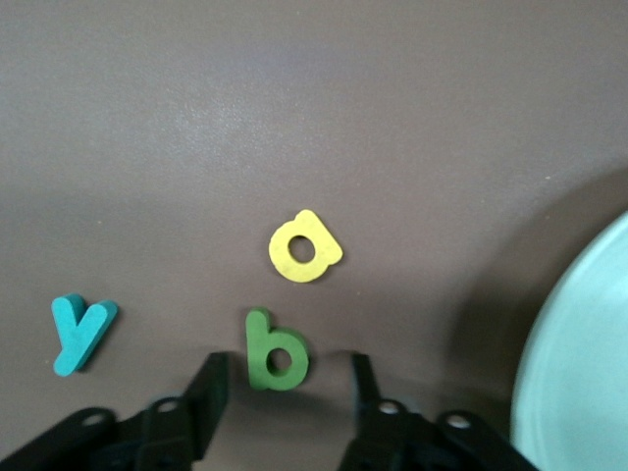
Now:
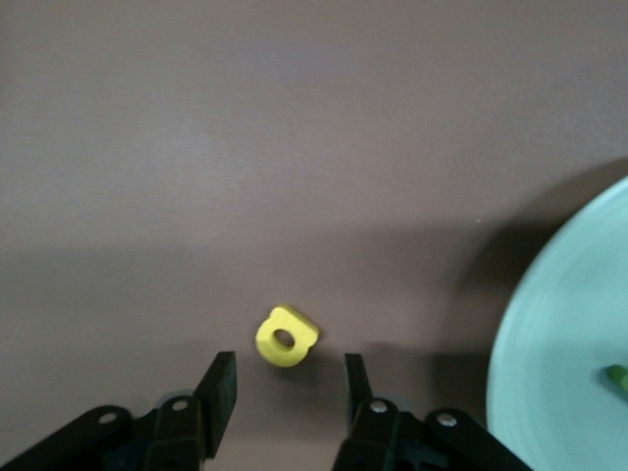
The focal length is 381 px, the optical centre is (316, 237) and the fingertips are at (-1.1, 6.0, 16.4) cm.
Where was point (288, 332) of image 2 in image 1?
[310, 241]
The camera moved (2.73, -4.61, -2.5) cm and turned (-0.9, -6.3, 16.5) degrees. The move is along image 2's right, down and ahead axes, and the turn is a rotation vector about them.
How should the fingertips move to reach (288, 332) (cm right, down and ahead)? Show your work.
Same point in image 1: (310, 241)
Lens distortion: small
With the camera's turn undone = (310, 241) rotated by (0.9, 6.3, -16.5) degrees = (352, 231)
Shift in y = 231 - 332 = -101 px
Pixels from centre = 231 - 237 = -6 px
Depth = (focal length × move down - pixels from centre × move ahead) / shift = (381 × (-4.61) - (-6) × (-2.5)) / (-101) = (-1756.41 - 15) / (-101) = -1771.41 / (-101) = 17.5 cm
Right of the camera = (x - centre x) × depth / focal length = (288 - 316) × 17.5 / 381 = -1.3 cm
Down from the camera = (y - centre y) × depth / focal length = (332 - 237) × 17.5 / 381 = 4.4 cm
From the fingertips = (right, down, depth) - fingertips = (-1.3, 4.4, 17.5) - (-1.1, 6.0, 16.4) = (-0.2, -1.6, 1.1) cm
If I closed now, would that point be between the fingertips? maybe
